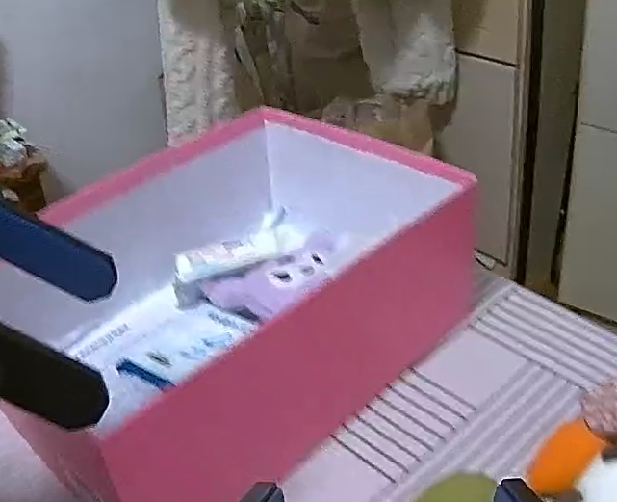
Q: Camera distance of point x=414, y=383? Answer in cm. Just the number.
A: 45.0
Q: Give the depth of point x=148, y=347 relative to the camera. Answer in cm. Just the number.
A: 47.2
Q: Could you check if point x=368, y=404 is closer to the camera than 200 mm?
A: no
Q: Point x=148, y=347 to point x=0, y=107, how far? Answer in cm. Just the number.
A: 123.7
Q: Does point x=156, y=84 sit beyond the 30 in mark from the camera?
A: yes
